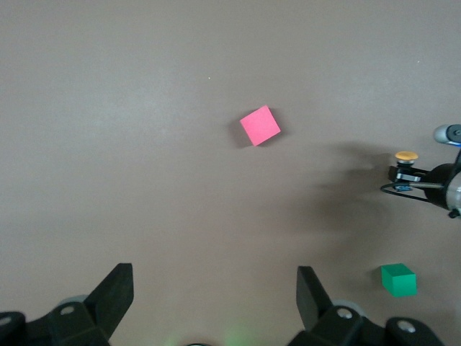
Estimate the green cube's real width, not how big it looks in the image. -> It's about 6.8 centimetres across.
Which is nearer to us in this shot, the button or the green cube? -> The button is nearer the lens.
